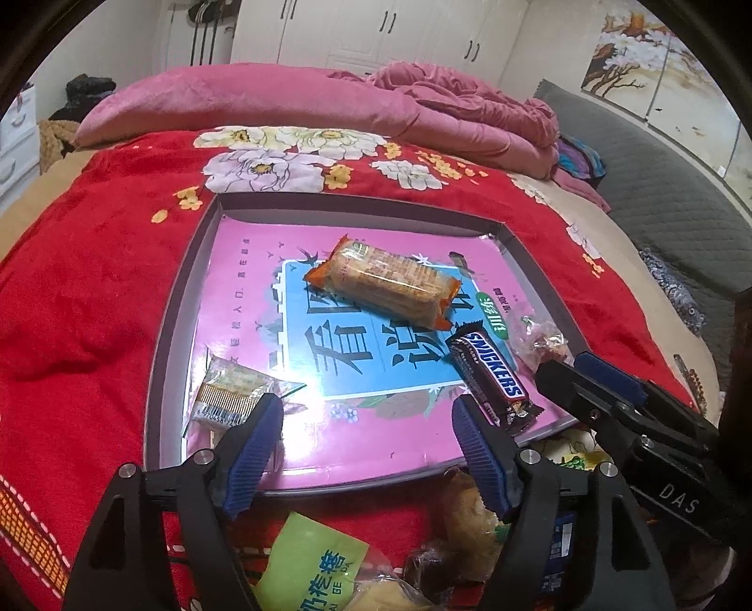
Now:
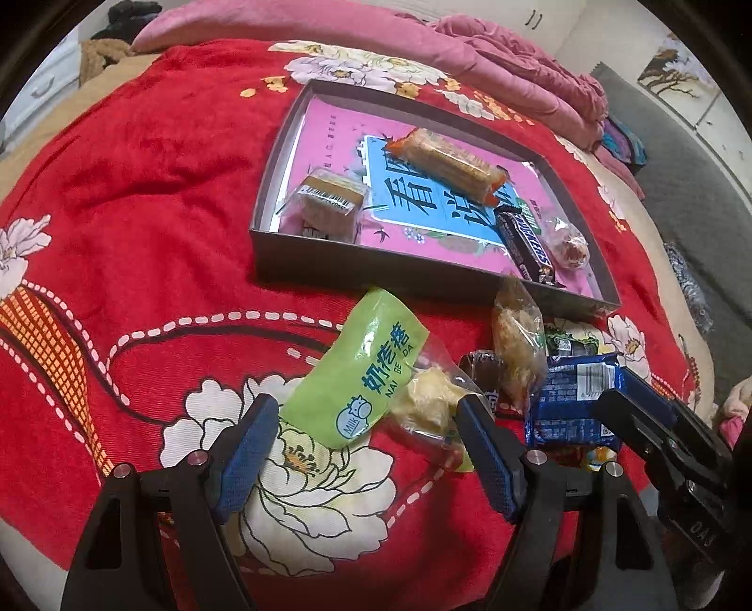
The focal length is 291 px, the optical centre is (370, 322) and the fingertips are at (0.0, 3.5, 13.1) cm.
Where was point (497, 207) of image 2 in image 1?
[450, 336]
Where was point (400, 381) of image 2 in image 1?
[340, 601]
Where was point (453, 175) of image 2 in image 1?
[390, 301]
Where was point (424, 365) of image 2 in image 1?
[367, 574]
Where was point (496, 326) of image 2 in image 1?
[450, 512]
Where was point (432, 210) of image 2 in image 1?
[366, 364]
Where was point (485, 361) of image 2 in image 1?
[433, 565]
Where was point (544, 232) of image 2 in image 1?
[513, 336]
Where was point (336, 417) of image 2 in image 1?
out of view
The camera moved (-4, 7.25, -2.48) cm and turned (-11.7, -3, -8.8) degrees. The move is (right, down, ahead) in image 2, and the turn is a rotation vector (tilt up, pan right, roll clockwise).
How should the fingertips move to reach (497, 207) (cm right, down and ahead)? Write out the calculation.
Match in image 1: (450, 336)
Lens distortion: too large to triangulate
Estimated depth ≈ 20.5 cm
Right of the camera ≈ 10.3 cm
Down from the camera ≈ -9.2 cm
Offset = (right, down, depth) - fingertips = (10.3, -9.2, 20.5) - (0.0, 3.5, 13.1) = (10.3, -12.7, 7.4) cm
Between the fingers? no
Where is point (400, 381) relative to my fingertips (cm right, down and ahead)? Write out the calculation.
Match in image 1: (340, 601)
Lens distortion: too large to triangulate
Estimated depth ≈ 12.9 cm
Right of the camera = (x - centre x) · depth / focal length = (400 - 370) · 12.9 / 291 = 1.3 cm
Down from the camera = (y - centre y) · depth / focal length = (381 - 322) · 12.9 / 291 = 2.6 cm
Offset = (right, down, depth) - fingertips = (1.3, 2.6, 12.9) - (0.0, 3.5, 13.1) = (1.3, -0.9, -0.2) cm
Between the fingers? yes
